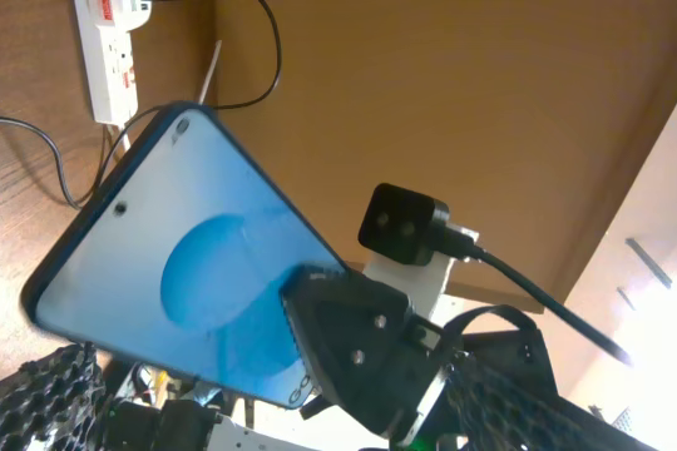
left or right to line up w/ the phone at 156,281? Tell me briefly.
I'd say left.
0.66 in forward along the gripper axis — would that still leave it short of the phone at 156,281? (Y/N)
Y.
